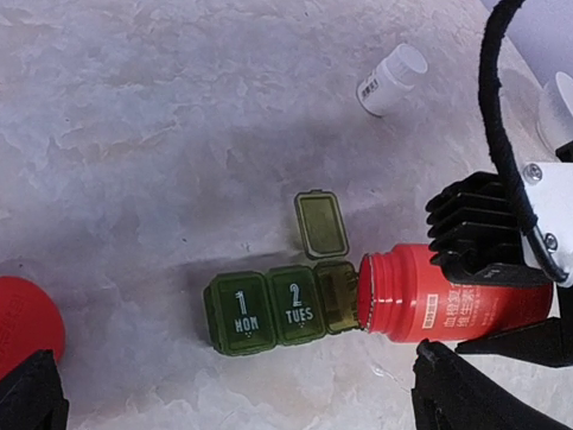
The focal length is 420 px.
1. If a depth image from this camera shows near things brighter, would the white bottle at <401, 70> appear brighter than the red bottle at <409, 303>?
no
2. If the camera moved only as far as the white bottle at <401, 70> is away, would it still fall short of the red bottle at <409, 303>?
no
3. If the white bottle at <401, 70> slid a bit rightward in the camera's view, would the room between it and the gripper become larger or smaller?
larger
